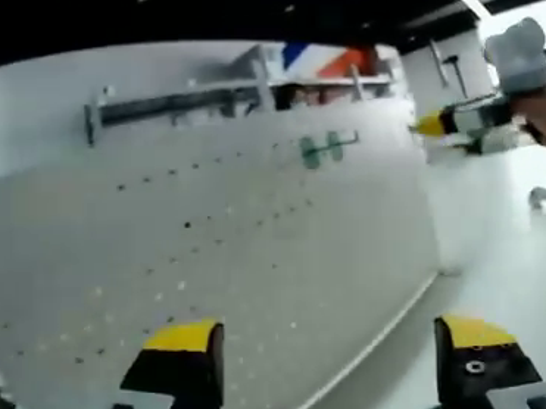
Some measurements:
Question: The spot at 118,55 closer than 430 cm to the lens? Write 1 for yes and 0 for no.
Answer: 1

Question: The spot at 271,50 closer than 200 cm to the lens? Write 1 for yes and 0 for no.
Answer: 0

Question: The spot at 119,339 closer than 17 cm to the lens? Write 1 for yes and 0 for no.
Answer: 0

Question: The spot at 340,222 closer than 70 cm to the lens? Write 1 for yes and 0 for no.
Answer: 1

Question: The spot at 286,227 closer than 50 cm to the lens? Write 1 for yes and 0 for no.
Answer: 1

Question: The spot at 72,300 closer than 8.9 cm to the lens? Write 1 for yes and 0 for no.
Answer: 0

